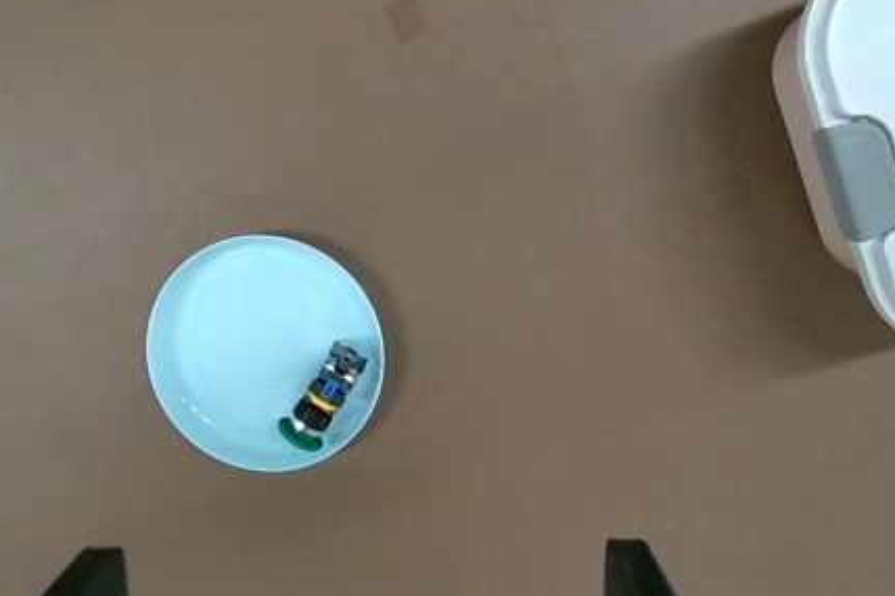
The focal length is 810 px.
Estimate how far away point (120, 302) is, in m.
0.637
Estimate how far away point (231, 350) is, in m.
0.633
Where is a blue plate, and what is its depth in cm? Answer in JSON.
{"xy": [251, 312], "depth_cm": 62.8}
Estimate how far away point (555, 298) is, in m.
0.608
